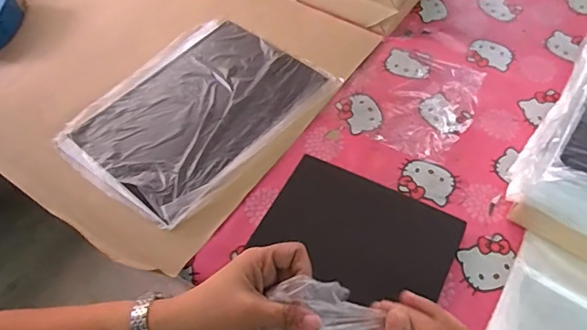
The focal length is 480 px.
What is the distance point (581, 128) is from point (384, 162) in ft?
0.867

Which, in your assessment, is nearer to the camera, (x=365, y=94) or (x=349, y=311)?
(x=349, y=311)

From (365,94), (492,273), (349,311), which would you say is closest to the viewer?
(349,311)

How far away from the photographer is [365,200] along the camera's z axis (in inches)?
28.15

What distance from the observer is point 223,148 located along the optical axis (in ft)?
2.478

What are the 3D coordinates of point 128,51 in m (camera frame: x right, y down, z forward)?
(-0.316, -0.217, 0.903)

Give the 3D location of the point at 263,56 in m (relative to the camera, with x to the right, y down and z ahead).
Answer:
(-0.055, -0.199, 0.872)

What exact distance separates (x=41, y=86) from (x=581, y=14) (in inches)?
40.46

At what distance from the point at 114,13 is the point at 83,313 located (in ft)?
2.391

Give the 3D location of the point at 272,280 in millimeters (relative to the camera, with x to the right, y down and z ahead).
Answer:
(-18, 95, 393)

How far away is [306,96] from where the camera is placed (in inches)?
32.17

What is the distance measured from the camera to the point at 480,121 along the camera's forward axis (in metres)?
0.797

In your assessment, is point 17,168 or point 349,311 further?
point 17,168

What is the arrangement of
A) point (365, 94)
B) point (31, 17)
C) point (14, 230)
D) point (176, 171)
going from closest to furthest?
point (176, 171) → point (365, 94) → point (31, 17) → point (14, 230)

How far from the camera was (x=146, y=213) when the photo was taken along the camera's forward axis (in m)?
0.690

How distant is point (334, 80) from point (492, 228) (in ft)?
1.153

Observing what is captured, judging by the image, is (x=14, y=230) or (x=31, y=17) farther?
(x=14, y=230)

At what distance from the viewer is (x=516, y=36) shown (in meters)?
0.908

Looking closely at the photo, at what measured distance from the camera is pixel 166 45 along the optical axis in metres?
0.884

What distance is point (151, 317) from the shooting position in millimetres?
383

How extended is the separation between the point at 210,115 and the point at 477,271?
46.7cm

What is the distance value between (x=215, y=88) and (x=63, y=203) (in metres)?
0.309

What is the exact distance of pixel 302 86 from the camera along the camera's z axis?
0.832 meters
